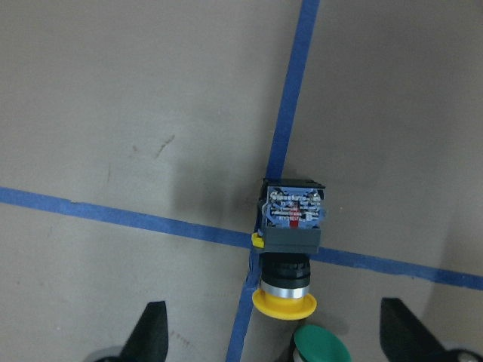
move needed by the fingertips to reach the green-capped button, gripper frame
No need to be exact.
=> Right by 1in / down by 2in / forward by 2in
